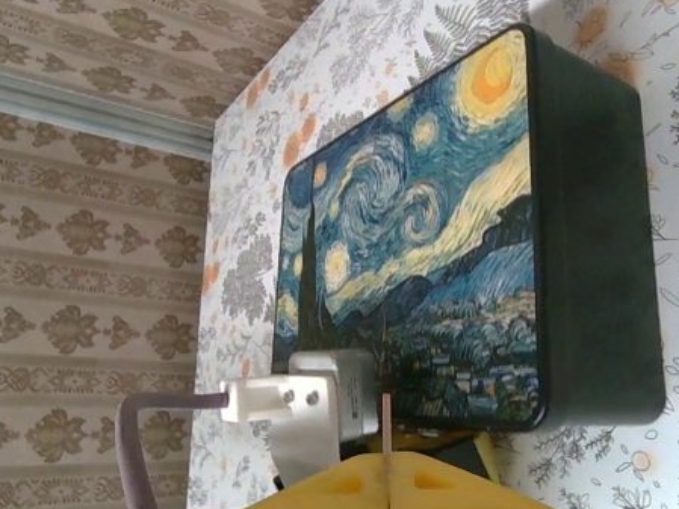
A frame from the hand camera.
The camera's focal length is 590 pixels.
(1) Depth of point (108, 117) from the viewer? No need to be exact.
Solution: roughly 92 centimeters
(2) i need the depth for point (223, 46)
No need to be exact.
Solution: roughly 77 centimeters
(3) How much more distant than point (434, 319) is point (312, 133)? No need to be exact.
Solution: roughly 35 centimeters
(4) depth from camera for point (32, 260)
No need to be exact.
Solution: roughly 84 centimeters
(5) Determine the distance from point (32, 260) to point (239, 67). No need to be exact.
Solution: roughly 39 centimeters
(6) Please report the distance between the lens and point (238, 95). No need to be exact.
Solution: roughly 89 centimeters
(7) Q: distance between point (108, 117) and point (312, 133)? No need to be exact.
Solution: roughly 44 centimeters
(8) Please tell me the depth of point (239, 67) as seen from the camera. No need to be exact.
Solution: roughly 82 centimeters
